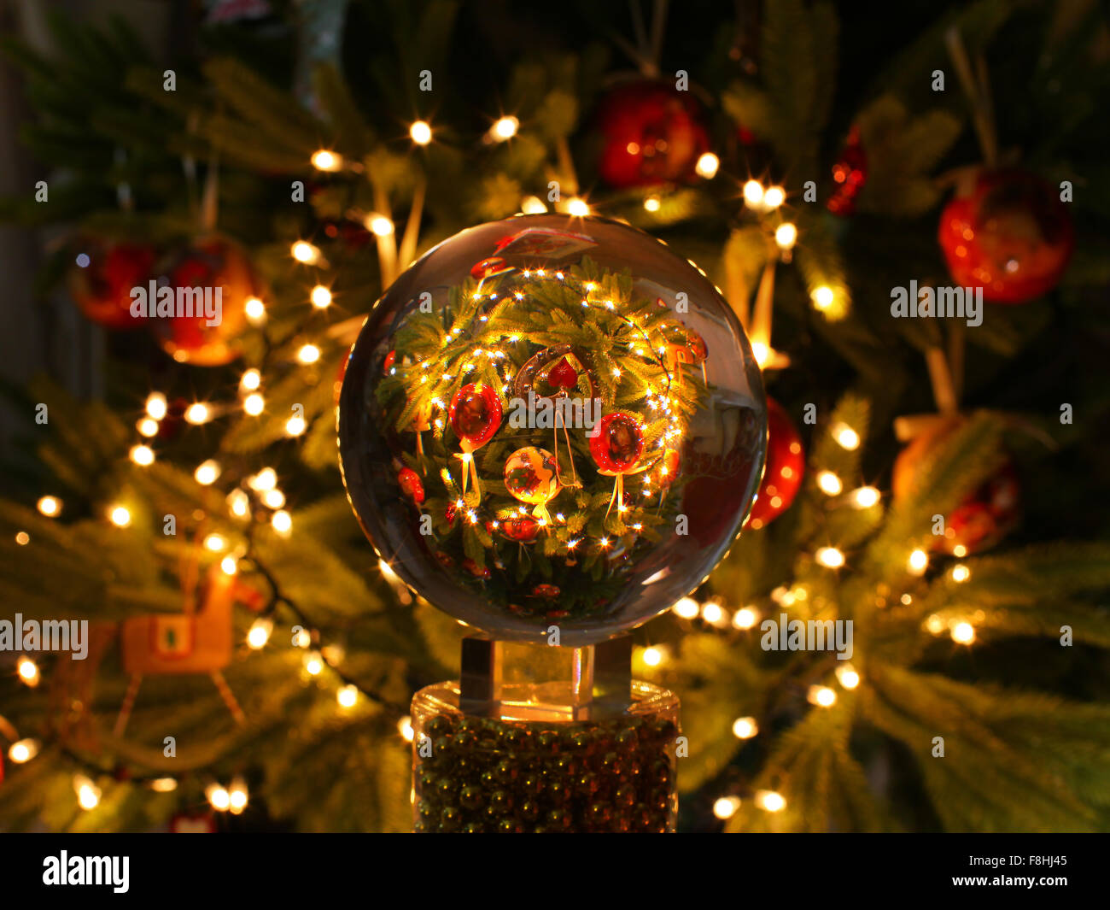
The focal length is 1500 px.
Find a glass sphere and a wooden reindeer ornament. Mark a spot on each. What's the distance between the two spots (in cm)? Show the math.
Glass sphere: at (552, 428), depth ≈ 40.2 cm
Wooden reindeer ornament: at (185, 637), depth ≈ 60.5 cm
Gap in the image plane ≈ 16.9 cm
Depth gap = 60.5 - 40.2 = 20.3 cm
Distance = sqrt(gap in the image plane^2 + depth gap^2) = sqrt(16.9^2 + 20.3^2) = 26.4 cm
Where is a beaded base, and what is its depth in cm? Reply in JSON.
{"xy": [545, 768], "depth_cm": 42.5}
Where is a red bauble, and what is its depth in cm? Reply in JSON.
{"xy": [973, 507], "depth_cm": 61.9}
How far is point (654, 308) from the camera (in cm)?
41.2
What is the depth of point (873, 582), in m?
0.587
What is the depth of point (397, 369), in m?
0.415
